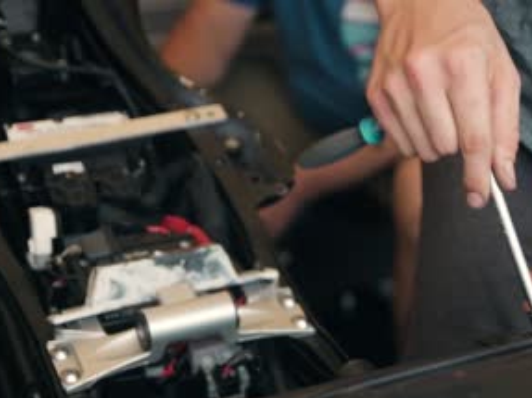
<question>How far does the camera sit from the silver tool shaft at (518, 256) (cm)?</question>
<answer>It's roughly 135.8 centimetres from the lens.</answer>
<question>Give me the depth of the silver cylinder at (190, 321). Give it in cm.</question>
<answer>It's about 134.4 centimetres away.</answer>
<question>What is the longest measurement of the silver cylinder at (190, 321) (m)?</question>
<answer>0.062 metres.</answer>
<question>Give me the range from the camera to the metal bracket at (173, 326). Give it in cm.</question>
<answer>Maybe 134.0 centimetres.</answer>
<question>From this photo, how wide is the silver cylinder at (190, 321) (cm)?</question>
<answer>Close to 2.4 centimetres.</answer>
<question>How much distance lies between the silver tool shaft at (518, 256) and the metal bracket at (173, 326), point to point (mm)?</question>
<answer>My estimate is 224 millimetres.</answer>
